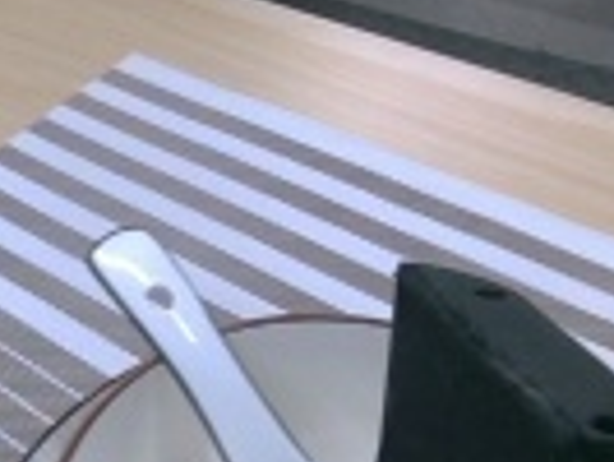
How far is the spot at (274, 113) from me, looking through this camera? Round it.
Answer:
17 inches
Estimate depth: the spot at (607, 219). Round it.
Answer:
15 inches
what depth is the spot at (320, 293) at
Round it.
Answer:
14 inches
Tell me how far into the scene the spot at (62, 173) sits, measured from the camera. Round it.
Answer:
15 inches
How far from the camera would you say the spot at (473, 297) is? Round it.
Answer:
4 inches
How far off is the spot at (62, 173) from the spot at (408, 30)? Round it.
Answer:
55 inches
